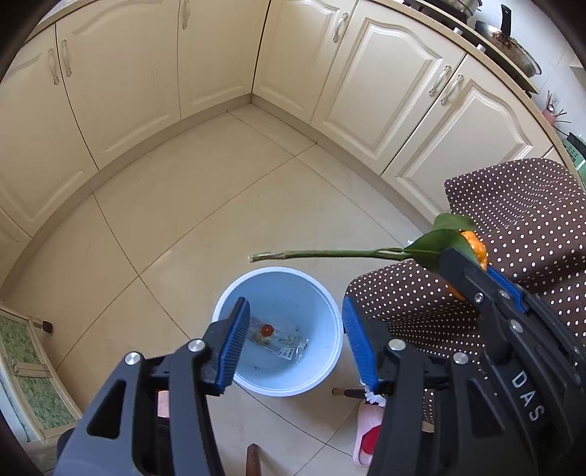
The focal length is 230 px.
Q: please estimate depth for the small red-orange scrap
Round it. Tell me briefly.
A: About 24 inches from the camera.
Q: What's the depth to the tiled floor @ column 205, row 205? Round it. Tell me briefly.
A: The depth is 31 inches.
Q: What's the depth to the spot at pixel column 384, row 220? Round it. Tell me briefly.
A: Roughly 37 inches.
